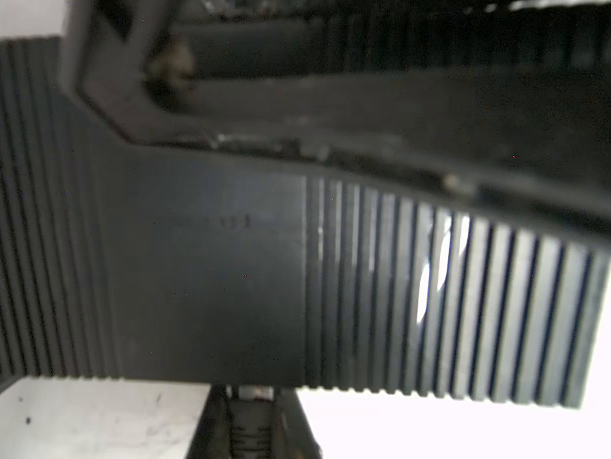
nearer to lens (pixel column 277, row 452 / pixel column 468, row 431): pixel column 277, row 452
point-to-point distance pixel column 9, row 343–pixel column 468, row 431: 11 centimeters
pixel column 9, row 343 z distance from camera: 6 centimeters
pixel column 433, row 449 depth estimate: 10 centimeters
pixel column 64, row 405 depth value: 9 centimeters
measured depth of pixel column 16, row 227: 6 centimeters
